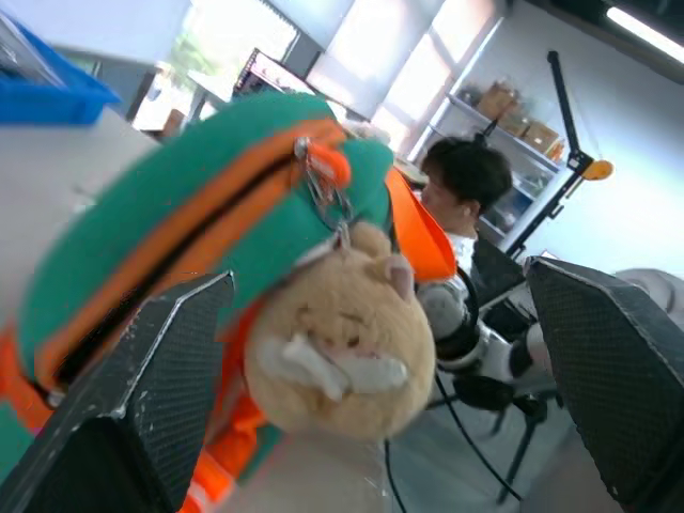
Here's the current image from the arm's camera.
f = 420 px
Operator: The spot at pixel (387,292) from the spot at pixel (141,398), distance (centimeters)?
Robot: 13.4 centimetres.
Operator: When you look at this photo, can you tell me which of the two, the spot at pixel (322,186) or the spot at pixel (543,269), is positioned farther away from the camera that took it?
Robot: The spot at pixel (322,186).
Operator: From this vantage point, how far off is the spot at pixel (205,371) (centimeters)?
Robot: 8.6 centimetres.
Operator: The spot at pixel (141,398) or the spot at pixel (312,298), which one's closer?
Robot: The spot at pixel (141,398).
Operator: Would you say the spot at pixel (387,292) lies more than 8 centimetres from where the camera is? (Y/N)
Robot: Y.
